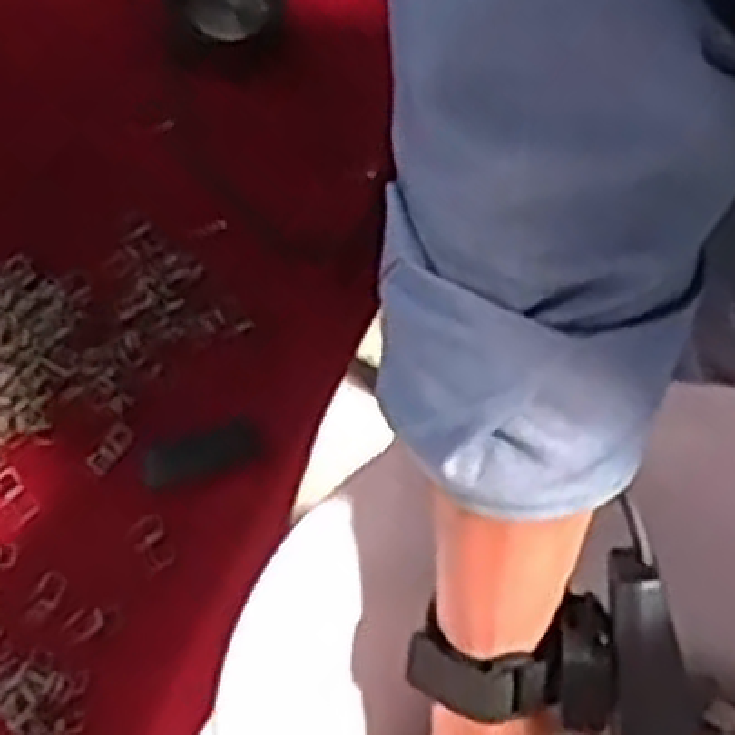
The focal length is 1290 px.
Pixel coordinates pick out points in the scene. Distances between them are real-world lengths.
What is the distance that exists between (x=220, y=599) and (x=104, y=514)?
67 millimetres

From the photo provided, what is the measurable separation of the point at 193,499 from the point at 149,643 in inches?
2.68

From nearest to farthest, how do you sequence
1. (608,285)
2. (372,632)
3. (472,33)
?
(472,33) < (608,285) < (372,632)

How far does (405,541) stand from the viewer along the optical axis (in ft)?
1.670

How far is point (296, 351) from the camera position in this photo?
63.9 centimetres

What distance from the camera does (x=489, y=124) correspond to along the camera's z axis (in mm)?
325

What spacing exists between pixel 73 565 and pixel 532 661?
23.3 cm

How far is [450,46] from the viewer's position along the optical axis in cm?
31.7

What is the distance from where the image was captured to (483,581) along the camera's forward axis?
0.446 metres

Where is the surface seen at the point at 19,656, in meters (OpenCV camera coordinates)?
(-0.155, 0.128, 0.572)

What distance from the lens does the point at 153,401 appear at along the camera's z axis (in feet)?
2.072

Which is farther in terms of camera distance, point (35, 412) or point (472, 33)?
point (35, 412)

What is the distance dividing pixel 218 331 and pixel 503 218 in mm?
324

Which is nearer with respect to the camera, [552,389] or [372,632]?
[552,389]

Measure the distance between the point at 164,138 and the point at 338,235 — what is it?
114 mm

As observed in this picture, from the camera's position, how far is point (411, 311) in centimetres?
39.1

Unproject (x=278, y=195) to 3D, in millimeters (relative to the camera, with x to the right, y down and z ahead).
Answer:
(-48, -92, 683)

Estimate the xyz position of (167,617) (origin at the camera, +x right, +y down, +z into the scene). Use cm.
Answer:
(-9.1, 11.3, 58.6)

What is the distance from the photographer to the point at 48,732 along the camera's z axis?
55.3 cm

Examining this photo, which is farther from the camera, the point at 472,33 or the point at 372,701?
the point at 372,701

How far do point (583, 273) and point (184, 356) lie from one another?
315 mm

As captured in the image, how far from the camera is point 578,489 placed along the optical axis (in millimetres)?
403

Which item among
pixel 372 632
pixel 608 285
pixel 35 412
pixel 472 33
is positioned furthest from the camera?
pixel 35 412
